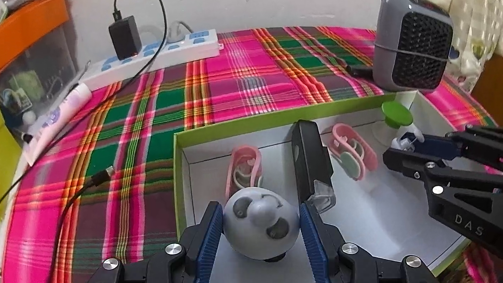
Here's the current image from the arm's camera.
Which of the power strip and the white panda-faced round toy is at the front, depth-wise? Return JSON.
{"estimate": "white panda-faced round toy"}
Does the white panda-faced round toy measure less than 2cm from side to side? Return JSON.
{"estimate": false}
